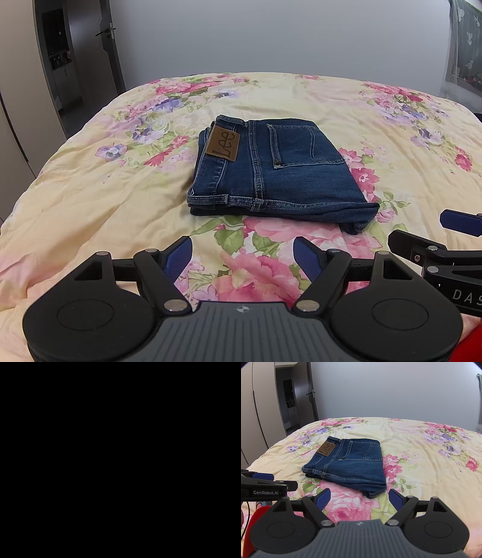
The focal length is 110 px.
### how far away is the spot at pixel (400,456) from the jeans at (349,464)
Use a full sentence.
Measured point to point, the jeans at (349,464) and the spot at pixel (400,456) are 0.22 m apart.

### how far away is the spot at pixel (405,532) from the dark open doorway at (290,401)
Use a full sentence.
Measured point to point, the dark open doorway at (290,401) and the spot at pixel (405,532) are 5.10 m apart.

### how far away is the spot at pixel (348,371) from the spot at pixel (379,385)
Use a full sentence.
Measured point to point, the spot at pixel (379,385) and the spot at pixel (348,371) are 0.66 m apart.

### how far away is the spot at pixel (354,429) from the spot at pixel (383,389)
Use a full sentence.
Measured point to point, the spot at pixel (383,389) and the spot at pixel (354,429) are 1.41 m apart.

